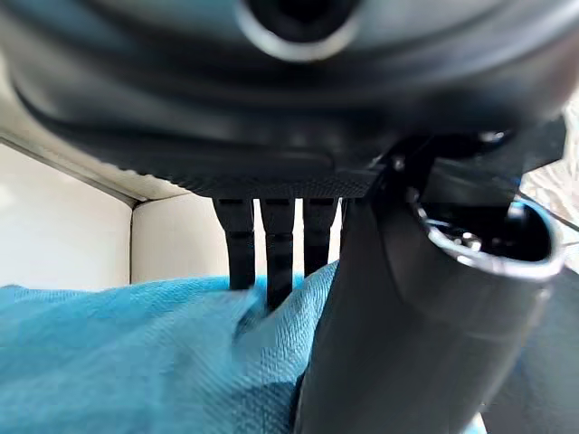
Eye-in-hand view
**The spot at pixel (463, 410) — depth? Use centimeters. Tell me briefly.**
Close to 7.1 cm.

**whats closer to the camera the spot at pixel (354, 382) or the spot at pixel (546, 70)
Tell me briefly.**
The spot at pixel (546, 70) is closer to the camera.

**Give me the range from the camera to the spot at pixel (360, 232). Use centimeters. Tell me briefly.**
6.9 cm, roughly.

**Can you tell how far the spot at pixel (526, 334) is from the camera? Use centimeters. Tell me briefly.**
Maybe 6.4 cm.

**Distance, the spot at pixel (526, 334) to the spot at pixel (488, 199)? Use centimeters. Tell me briefly.**
Approximately 3.3 cm.

**Report the depth value at the spot at pixel (488, 199). Use centimeters. Tell me briefly.**
Depth: 6.3 cm.

